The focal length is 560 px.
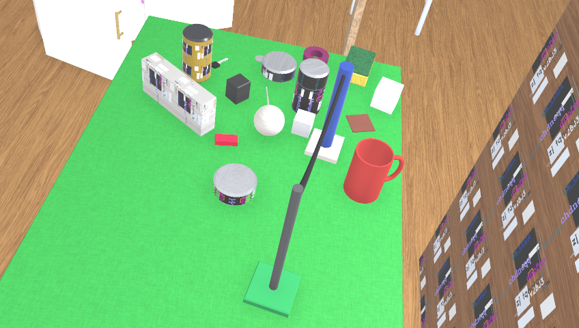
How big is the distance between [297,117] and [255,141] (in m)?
0.104

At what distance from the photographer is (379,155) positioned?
1.123m

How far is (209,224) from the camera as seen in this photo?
104.2cm

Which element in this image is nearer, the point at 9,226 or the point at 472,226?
the point at 472,226

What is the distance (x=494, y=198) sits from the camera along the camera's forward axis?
1493 millimetres

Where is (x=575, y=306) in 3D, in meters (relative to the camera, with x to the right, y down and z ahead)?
(0.522, 0.260, 1.023)

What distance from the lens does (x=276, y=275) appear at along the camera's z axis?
36.06 inches

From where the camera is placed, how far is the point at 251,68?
136.8cm

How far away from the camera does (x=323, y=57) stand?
141.1 cm

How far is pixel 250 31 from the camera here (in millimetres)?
2894

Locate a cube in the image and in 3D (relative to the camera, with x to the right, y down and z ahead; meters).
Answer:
(303, 123), at (0.030, -0.088, 1.207)

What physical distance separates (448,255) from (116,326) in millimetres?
1177

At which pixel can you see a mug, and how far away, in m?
[368, 175], 1.071 m

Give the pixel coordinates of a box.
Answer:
(179, 93)

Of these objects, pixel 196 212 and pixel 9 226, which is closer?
pixel 196 212

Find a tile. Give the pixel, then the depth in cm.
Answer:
(360,123), 128.9 cm

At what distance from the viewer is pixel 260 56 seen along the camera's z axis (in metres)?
1.402

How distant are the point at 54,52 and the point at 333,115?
1832mm

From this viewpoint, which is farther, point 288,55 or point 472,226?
point 472,226

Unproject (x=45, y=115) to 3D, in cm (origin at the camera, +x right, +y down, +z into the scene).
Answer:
(-99.7, -19.7, 228.8)

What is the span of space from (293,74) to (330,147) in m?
0.244
